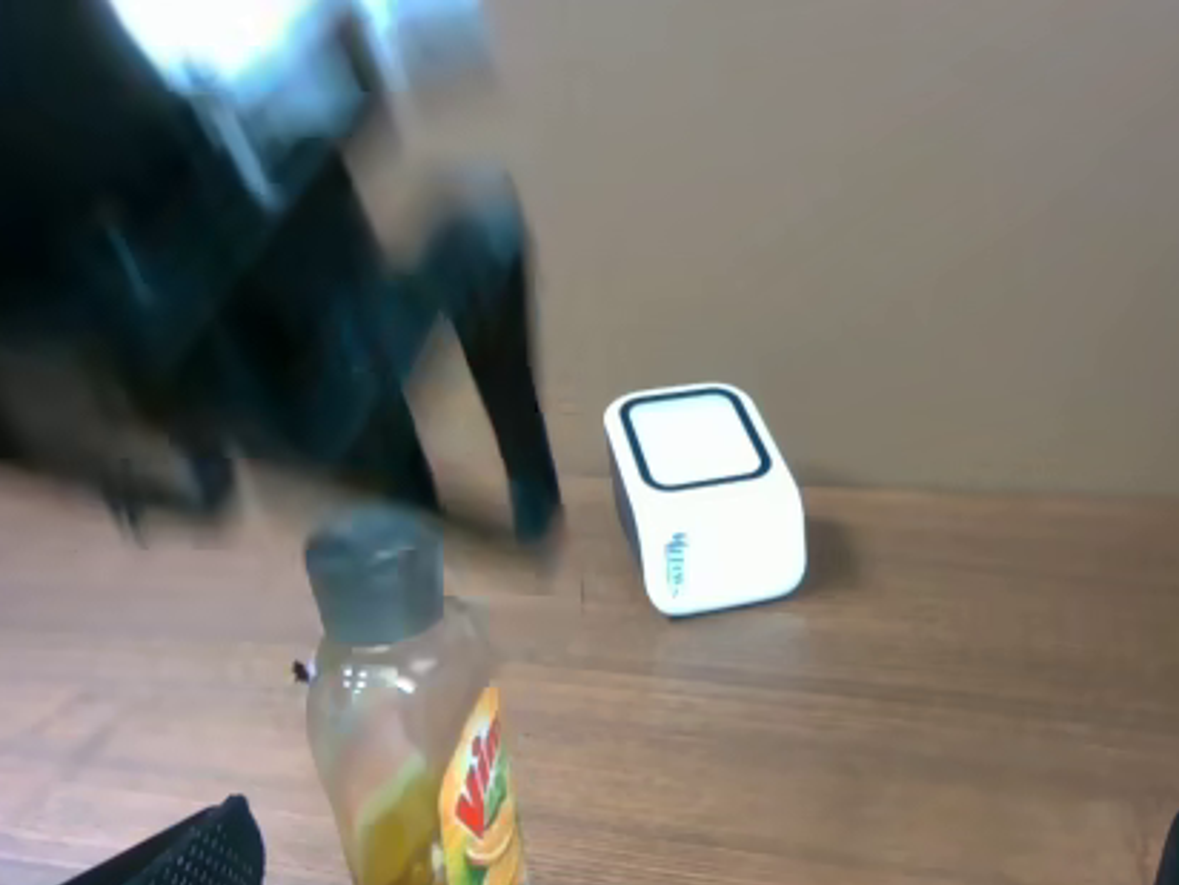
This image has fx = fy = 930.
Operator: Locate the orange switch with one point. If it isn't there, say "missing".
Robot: missing
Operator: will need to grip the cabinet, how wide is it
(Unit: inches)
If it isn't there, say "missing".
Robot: missing
Operator: Set the gripper width for the white barcode scanner: how wide is it? (Unit: inches)
If it isn't there, say "missing".
Robot: 3.6 inches
